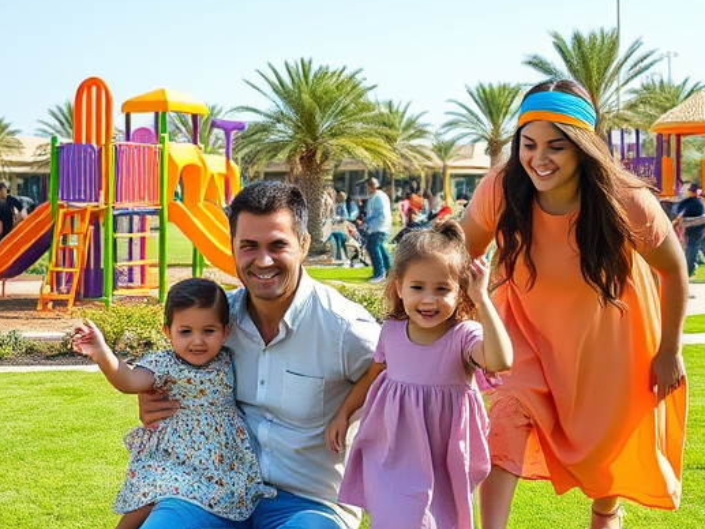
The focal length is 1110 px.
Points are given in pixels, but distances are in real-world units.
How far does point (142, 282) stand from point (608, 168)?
44.6 feet

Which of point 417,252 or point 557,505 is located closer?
point 417,252

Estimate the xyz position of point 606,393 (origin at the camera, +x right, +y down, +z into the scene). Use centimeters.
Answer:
(93, 47, 413)

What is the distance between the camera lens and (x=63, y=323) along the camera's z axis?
13.1 meters

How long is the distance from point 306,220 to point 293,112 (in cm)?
2495

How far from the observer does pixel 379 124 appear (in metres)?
29.6

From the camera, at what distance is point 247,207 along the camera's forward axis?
3752 mm

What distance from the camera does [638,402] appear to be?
13.6 feet

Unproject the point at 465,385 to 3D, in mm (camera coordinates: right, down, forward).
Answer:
(374, 396, 3696)

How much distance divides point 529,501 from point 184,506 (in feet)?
7.14

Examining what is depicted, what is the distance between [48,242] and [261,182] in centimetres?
1290

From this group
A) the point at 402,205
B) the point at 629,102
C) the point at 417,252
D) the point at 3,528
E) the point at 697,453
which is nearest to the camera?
the point at 417,252

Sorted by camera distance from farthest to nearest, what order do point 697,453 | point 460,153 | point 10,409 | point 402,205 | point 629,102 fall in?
point 460,153 > point 629,102 > point 402,205 > point 10,409 > point 697,453

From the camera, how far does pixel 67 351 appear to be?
35.0ft

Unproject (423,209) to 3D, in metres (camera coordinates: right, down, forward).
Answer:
(1.46, -1.15, 22.80)

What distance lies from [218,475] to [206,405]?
0.24 meters

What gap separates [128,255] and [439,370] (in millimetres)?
13524

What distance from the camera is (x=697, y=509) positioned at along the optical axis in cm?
512

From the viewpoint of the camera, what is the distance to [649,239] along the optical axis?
12.9 ft

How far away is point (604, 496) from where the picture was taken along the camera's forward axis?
4261mm

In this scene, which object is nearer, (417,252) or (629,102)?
(417,252)

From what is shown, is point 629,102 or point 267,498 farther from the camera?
point 629,102

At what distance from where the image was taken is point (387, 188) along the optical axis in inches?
2318
